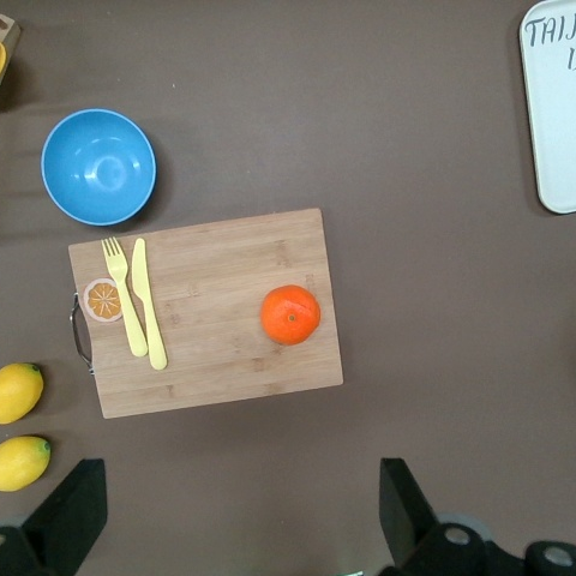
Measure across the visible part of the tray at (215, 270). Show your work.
Real size ≈ 32.3 cm
Opposite edges: (88, 331), (331, 296)
Apparent size = √((331 − 88)² + (331 − 296)²) = 246 px
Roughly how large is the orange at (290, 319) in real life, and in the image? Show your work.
Real size ≈ 7.3 cm
Opposite edges: (290, 285), (290, 345)
Apparent size = 345 − 285 = 60 px
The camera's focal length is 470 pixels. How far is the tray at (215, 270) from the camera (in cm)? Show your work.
Depth = focal length × real size ÷ apparent size = 470 × 32.3 ÷ 246 = 61.7 cm
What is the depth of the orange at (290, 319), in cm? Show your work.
Depth = focal length × real size ÷ apparent size = 470 × 7.3 ÷ 60 = 57.2 cm
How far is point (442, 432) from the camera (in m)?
0.652
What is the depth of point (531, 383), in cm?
64.7
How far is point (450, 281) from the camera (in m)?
0.626
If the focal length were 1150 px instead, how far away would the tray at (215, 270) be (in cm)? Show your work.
Depth = focal length × real size ÷ apparent size = 1150 × 32.3 ÷ 246 = 151.0 cm
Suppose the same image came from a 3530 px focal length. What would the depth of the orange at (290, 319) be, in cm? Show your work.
Depth = focal length × real size ÷ apparent size = 3530 × 7.3 ÷ 60 = 429.5 cm
